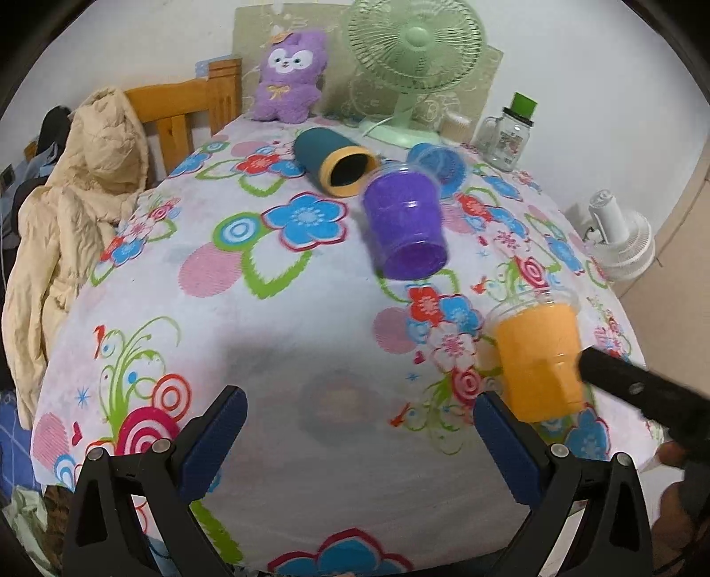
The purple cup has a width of 5.9 cm.
